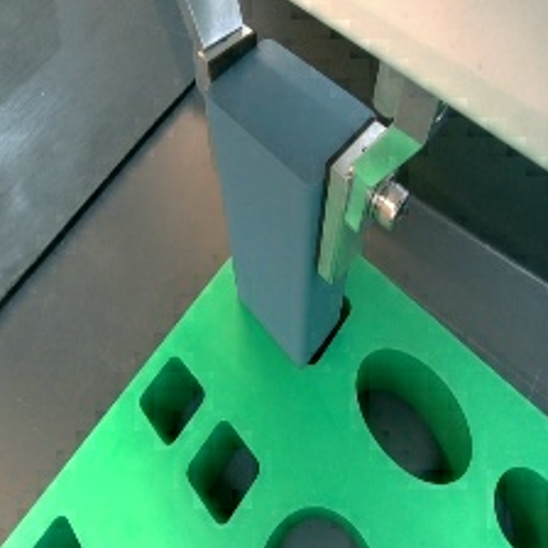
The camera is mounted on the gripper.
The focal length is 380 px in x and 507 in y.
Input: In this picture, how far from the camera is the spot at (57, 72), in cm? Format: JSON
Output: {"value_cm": 30.4}
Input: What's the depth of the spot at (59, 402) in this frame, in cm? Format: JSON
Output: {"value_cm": 25.4}
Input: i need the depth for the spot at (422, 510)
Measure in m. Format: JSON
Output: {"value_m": 0.163}
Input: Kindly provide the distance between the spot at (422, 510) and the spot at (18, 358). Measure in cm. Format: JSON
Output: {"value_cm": 27.3}
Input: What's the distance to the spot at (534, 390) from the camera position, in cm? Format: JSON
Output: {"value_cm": 22.4}
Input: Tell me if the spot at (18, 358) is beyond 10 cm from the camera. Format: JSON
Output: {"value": true}
